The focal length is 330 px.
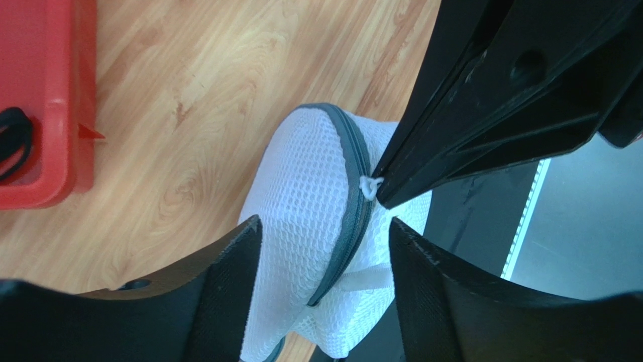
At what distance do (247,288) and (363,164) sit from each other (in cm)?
7.3

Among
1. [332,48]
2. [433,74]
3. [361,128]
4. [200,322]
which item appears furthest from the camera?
[332,48]

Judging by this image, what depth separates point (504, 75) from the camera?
0.271ft

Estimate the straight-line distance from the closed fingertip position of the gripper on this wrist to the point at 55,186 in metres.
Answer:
0.162

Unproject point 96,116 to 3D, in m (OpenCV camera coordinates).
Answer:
(-0.192, -0.056, 0.270)

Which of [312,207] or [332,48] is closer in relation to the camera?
[312,207]

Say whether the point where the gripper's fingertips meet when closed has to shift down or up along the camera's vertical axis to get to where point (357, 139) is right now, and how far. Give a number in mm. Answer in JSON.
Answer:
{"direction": "up", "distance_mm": 41}

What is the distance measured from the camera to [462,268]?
0.091 m

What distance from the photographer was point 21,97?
255 millimetres

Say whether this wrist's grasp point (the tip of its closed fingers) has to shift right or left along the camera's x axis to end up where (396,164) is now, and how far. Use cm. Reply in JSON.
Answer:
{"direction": "right", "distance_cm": 2.8}

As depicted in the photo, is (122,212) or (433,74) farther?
(122,212)

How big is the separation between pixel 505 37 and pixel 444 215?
26.8cm

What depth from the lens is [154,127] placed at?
10.98 inches

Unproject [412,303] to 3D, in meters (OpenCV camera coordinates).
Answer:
(0.029, 0.040, 0.109)

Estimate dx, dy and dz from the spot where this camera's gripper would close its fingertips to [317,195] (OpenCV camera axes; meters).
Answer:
(-0.003, -0.014, 0.002)

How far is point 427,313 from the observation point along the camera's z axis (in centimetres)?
9.3

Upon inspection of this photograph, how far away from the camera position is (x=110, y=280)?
0.256 meters

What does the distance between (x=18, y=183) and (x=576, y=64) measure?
347 mm

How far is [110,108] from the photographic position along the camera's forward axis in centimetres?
27.3

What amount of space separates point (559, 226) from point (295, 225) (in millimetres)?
342

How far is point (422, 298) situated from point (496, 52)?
0.233 feet

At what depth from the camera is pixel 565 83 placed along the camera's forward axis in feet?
0.346

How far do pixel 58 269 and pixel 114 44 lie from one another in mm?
191

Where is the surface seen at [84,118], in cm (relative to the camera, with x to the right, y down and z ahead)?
(-18.4, -5.0, 24.6)

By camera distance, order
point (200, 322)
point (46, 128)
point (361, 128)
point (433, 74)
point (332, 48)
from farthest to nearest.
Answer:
point (332, 48) → point (46, 128) → point (361, 128) → point (433, 74) → point (200, 322)

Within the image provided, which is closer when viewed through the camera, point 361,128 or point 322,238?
point 322,238

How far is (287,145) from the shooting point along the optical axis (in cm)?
17.9
